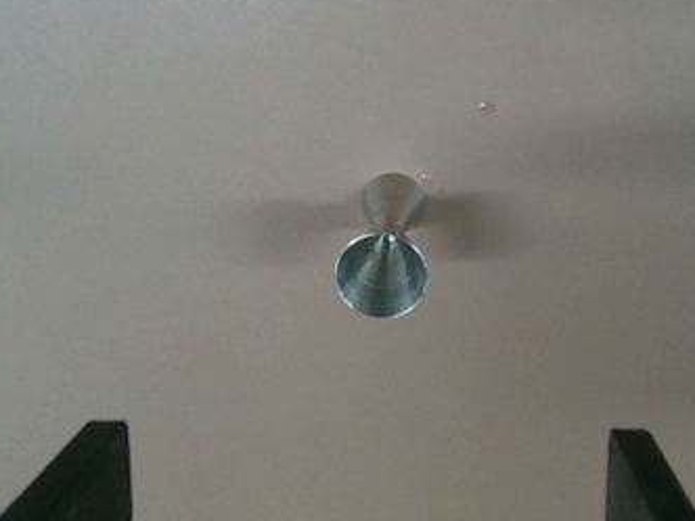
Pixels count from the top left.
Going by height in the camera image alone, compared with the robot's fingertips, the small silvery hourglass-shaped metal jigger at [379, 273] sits higher.
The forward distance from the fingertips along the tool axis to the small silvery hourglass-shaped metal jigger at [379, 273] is 27 centimetres.
